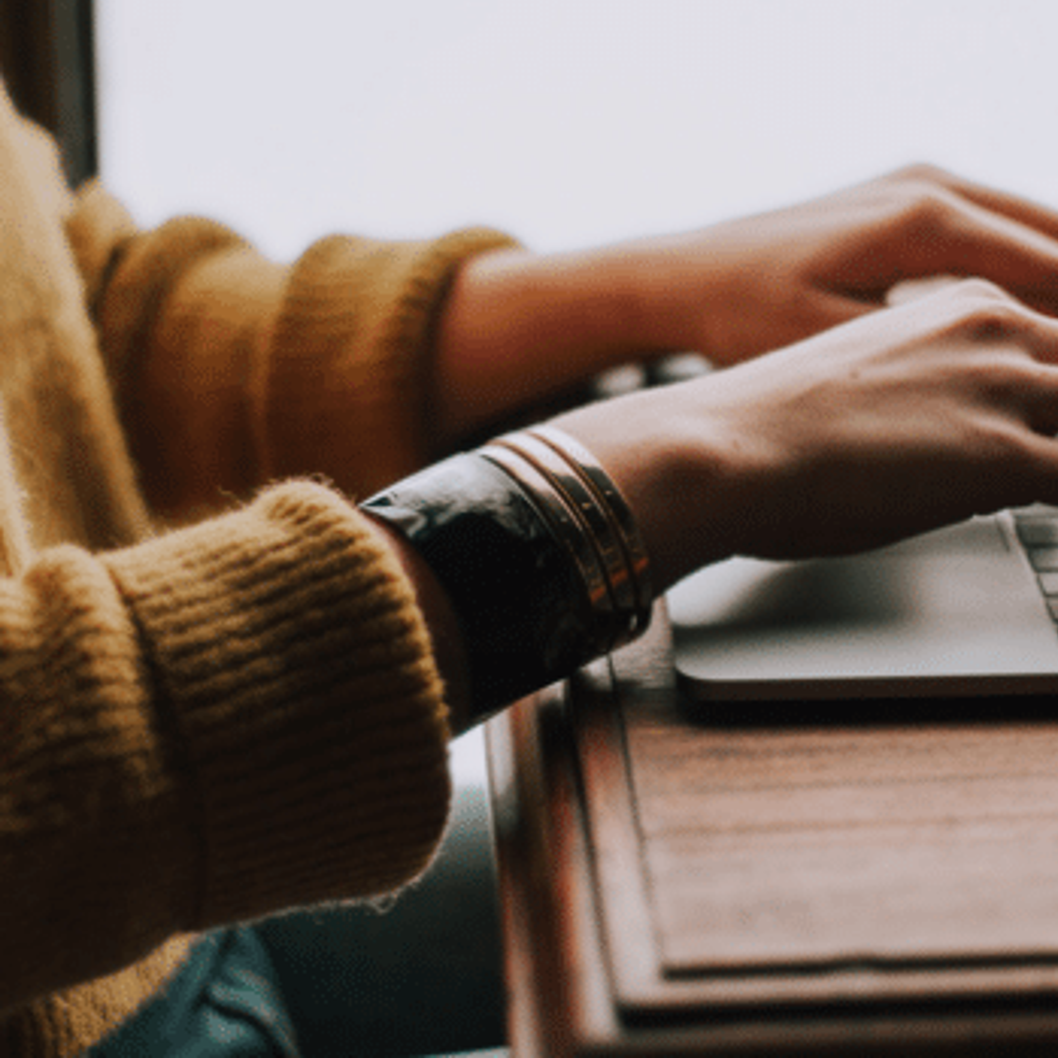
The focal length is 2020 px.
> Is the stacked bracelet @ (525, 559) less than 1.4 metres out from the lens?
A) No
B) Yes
B
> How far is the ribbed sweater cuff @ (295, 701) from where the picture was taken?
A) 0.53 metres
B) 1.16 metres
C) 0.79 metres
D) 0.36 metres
A
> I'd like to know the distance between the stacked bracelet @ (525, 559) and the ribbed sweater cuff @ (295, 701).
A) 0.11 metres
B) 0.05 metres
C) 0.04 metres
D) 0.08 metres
D
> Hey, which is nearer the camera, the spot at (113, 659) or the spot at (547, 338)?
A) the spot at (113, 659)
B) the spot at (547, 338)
A
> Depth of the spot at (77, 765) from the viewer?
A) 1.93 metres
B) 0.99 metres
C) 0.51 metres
C
